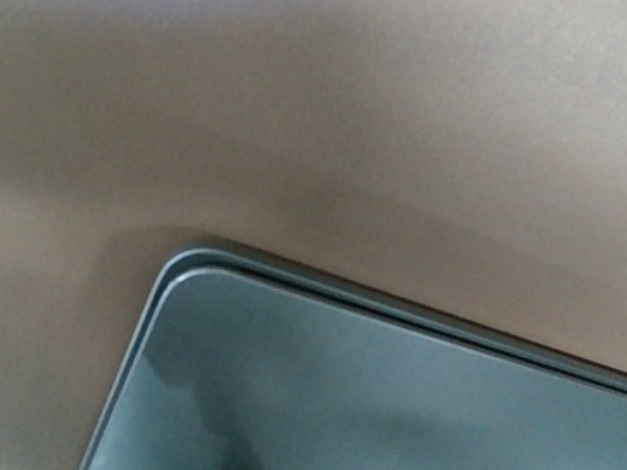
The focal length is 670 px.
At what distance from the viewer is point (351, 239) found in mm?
145

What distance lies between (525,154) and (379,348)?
0.175ft

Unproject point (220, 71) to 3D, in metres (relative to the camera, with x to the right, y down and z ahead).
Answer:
(-0.017, -0.030, 0.124)

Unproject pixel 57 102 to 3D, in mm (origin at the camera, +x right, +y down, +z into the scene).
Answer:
(-46, -24, 120)

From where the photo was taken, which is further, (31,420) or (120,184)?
(31,420)

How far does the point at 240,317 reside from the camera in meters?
0.144

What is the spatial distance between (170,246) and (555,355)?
0.334 feet

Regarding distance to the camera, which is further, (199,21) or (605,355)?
(605,355)

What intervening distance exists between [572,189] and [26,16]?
116 mm

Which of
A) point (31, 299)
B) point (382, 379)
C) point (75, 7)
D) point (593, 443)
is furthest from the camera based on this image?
point (593, 443)

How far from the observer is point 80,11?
11.5 cm

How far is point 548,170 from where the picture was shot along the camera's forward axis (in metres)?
0.148

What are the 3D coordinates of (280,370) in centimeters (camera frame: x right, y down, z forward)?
(-0.8, 3.1, 15.2)

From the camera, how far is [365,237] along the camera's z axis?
5.74 inches

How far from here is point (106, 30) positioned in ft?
0.383

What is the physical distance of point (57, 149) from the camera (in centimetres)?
12.4

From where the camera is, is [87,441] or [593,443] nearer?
[87,441]

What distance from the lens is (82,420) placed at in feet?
0.498

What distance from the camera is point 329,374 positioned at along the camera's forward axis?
0.507 ft

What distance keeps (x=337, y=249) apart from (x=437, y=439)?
0.201 ft

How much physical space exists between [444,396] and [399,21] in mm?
89

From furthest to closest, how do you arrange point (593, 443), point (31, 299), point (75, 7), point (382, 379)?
1. point (593, 443)
2. point (382, 379)
3. point (31, 299)
4. point (75, 7)

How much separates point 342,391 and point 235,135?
0.066m
